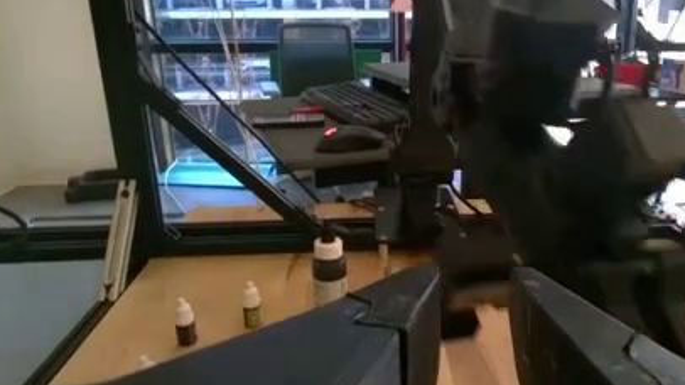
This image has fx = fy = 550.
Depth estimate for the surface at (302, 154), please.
98.8 cm.
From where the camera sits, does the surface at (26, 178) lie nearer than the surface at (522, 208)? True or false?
False.
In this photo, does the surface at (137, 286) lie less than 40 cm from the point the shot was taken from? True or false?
False.
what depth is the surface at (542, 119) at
28.6 cm.
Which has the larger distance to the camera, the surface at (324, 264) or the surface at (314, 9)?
The surface at (314, 9).
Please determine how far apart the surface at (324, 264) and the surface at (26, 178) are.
362.9 cm.
